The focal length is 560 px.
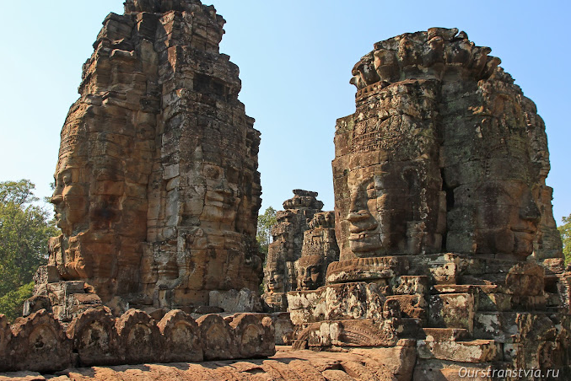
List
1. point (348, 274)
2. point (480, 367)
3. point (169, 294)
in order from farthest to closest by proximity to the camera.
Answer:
point (169, 294), point (348, 274), point (480, 367)

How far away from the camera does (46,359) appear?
457cm

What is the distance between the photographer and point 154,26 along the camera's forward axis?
14710 mm

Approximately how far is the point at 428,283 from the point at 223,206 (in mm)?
7048

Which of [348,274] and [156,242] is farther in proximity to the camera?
[156,242]

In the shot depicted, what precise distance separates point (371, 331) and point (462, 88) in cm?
361

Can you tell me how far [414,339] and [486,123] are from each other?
9.92 feet

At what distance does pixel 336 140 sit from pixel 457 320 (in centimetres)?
320

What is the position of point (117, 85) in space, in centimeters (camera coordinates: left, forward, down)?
(413, 1376, -258)

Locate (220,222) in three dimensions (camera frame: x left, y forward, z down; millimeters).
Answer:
(1509, 13002, 755)

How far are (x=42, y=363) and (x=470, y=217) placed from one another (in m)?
5.25

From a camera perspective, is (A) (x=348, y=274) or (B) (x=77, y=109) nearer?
(A) (x=348, y=274)

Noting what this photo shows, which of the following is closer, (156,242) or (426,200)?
(426,200)

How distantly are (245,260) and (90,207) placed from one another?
3.79 m

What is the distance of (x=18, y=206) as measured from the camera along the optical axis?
37.6 meters

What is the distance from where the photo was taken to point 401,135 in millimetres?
7436

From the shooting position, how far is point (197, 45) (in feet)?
47.2

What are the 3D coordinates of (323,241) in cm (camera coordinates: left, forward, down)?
(-139, 2050, 187)

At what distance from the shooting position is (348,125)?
8.12m

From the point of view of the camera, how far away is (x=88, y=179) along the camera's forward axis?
12.8 metres

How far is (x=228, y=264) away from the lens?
12.8 m

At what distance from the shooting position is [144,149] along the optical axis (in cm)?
1362

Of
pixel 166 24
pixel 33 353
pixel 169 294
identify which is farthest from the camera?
pixel 166 24
